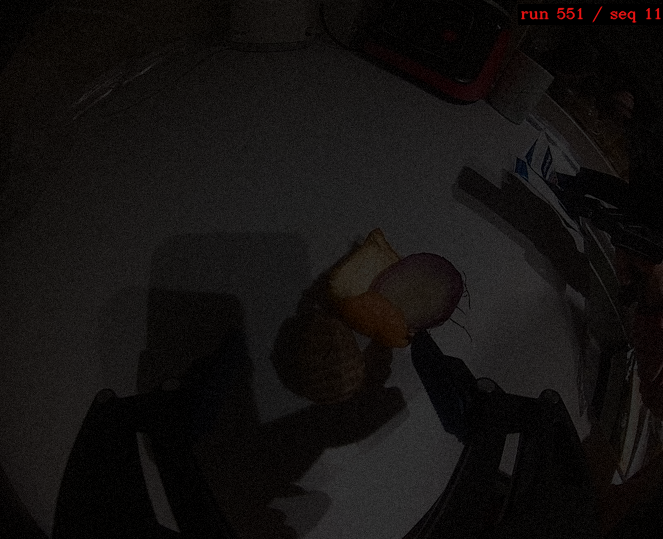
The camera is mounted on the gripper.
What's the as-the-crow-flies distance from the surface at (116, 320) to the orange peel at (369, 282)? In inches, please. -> 6.0 inches
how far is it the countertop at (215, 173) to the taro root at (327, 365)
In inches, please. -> 5.9 inches
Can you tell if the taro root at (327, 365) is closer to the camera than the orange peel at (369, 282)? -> Yes
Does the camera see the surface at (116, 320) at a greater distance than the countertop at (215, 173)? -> No
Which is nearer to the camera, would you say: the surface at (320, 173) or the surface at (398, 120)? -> The surface at (320, 173)
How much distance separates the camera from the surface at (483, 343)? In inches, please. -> 5.6 inches
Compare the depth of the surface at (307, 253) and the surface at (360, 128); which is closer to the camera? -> The surface at (307, 253)
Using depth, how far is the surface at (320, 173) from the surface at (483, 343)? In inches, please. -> 6.5 inches
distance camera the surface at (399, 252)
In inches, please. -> 6.2 inches
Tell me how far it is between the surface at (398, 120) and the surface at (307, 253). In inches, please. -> 7.3 inches
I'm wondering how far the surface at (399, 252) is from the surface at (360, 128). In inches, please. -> 5.1 inches
